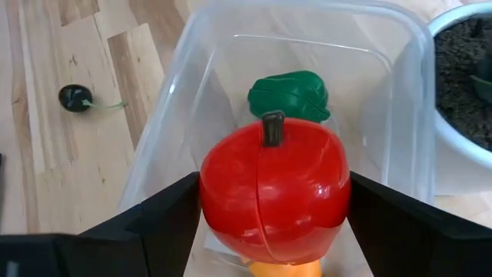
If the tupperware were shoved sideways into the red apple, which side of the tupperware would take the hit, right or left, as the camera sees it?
right
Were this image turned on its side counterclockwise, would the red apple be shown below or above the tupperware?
above
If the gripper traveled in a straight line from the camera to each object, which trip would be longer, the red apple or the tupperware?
the tupperware
